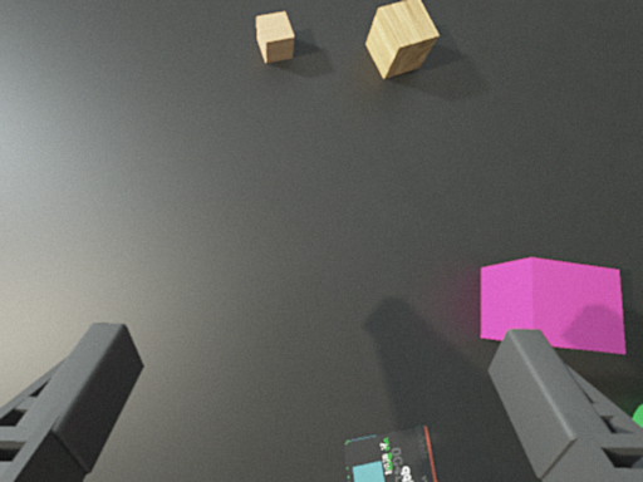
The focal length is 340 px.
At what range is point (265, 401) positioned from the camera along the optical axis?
205 millimetres

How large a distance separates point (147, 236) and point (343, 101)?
0.17 metres

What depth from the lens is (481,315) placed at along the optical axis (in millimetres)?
234

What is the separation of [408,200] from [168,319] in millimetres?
176

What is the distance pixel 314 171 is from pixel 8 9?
234mm

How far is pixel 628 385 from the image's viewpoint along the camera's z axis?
0.24 m

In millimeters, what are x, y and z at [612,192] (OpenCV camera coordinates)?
(229, -38, 269)

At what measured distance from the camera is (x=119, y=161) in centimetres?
22.2

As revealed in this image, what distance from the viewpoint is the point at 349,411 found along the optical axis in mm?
210

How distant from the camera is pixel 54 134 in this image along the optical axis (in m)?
0.22

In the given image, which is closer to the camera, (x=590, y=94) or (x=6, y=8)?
(x=6, y=8)

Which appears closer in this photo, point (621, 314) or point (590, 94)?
point (621, 314)

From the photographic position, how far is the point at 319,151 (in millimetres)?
242

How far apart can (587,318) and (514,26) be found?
245 mm

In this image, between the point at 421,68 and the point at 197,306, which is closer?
the point at 197,306

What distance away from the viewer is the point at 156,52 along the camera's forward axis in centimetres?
24.1

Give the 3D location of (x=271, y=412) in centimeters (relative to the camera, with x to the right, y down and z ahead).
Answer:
(-3.0, 10.2, 20.4)
